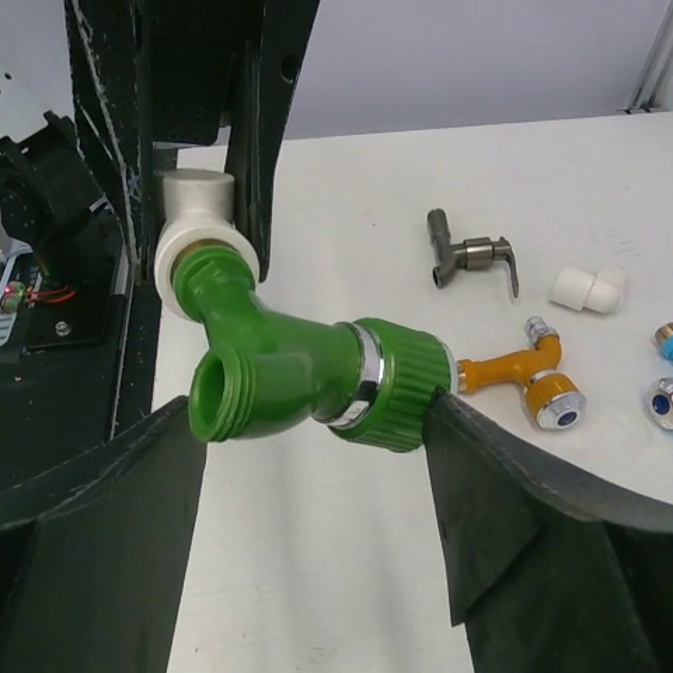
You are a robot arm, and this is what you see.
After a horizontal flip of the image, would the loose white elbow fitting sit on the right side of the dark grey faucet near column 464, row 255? No
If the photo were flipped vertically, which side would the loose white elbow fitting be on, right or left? Right
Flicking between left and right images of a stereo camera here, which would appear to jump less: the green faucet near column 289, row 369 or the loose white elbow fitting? The loose white elbow fitting
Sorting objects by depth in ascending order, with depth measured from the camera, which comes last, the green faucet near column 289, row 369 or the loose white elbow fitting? The loose white elbow fitting
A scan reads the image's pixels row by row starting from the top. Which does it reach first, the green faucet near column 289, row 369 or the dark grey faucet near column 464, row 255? The dark grey faucet
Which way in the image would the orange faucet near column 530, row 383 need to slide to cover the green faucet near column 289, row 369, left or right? Left
